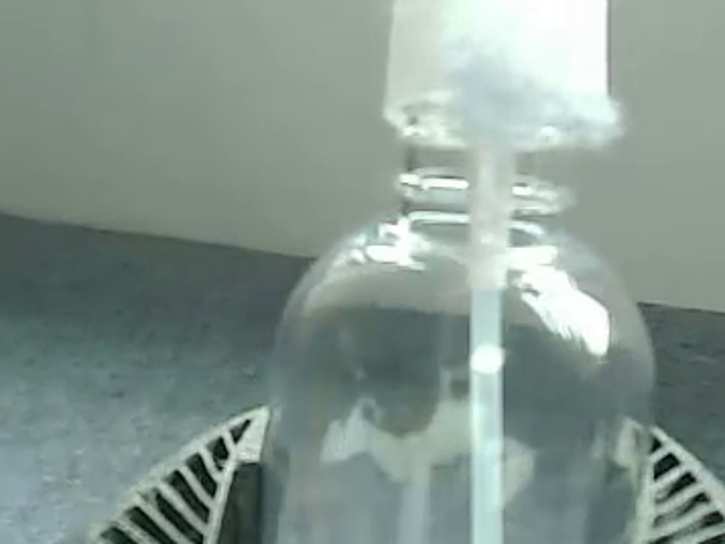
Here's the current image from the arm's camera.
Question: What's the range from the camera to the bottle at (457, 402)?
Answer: around 9.1 cm

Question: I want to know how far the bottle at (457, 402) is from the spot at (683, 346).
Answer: around 40.1 cm

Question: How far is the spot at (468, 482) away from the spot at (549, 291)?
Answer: around 2.1 cm

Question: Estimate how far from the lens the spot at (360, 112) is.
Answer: around 52.8 cm

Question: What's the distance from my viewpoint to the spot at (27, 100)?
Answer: around 65.3 cm

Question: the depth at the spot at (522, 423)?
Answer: around 9.1 cm

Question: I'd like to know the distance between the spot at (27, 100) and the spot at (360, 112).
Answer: around 27.0 cm

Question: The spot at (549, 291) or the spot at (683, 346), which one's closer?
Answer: the spot at (549, 291)

